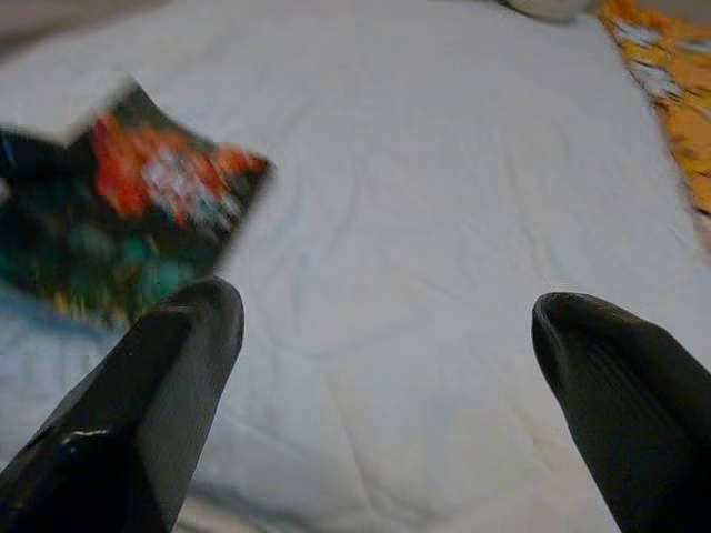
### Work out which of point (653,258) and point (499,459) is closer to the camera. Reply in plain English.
Pretty sure it's point (499,459).

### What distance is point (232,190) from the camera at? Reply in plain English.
Depth: 372 millimetres.

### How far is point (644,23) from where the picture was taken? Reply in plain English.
1025 millimetres or so.

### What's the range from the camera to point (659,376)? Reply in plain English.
Roughly 64 millimetres from the viewpoint.

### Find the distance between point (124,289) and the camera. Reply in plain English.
Somewhere near 295 millimetres.

